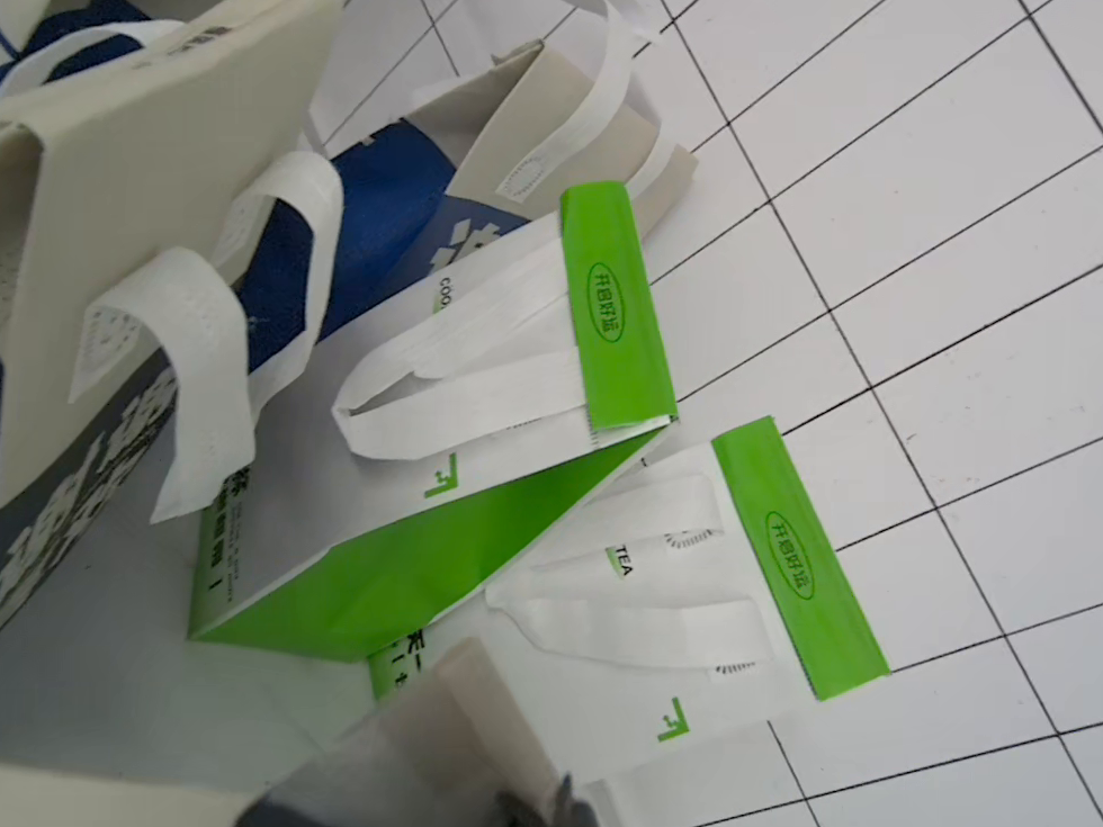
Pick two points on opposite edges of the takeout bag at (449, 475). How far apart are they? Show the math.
True span ≈ 13.2 cm
Edges: (349, 324), (507, 561)
Span in the image = √((507 − 349)² + (561 − 324)²) = 285 px
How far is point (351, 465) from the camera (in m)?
0.328
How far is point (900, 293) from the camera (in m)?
0.456
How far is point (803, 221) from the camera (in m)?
0.482
